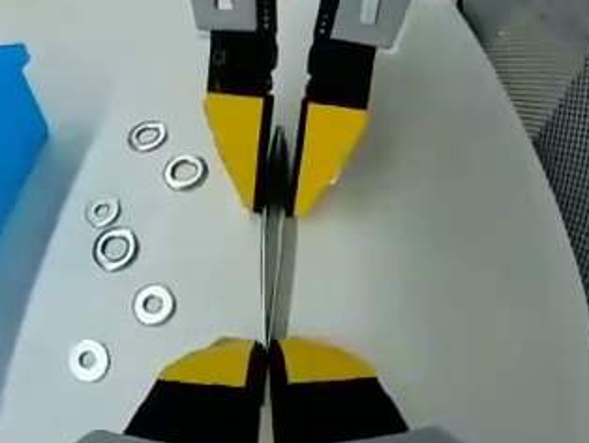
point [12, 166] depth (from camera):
14.7cm
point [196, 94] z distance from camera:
19.6cm
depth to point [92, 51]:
21.9cm
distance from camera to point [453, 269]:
14.8cm
